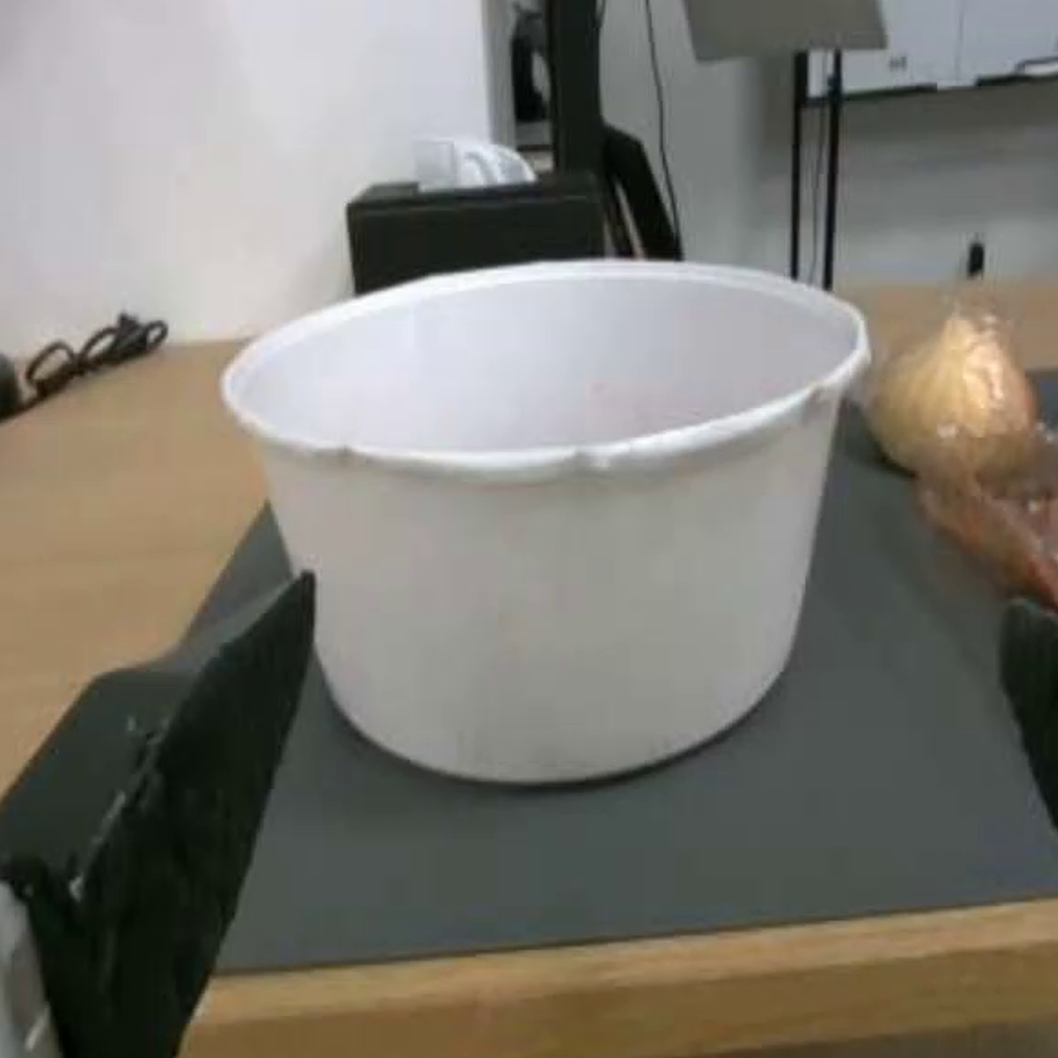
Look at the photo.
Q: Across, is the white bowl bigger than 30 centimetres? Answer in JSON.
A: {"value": false}
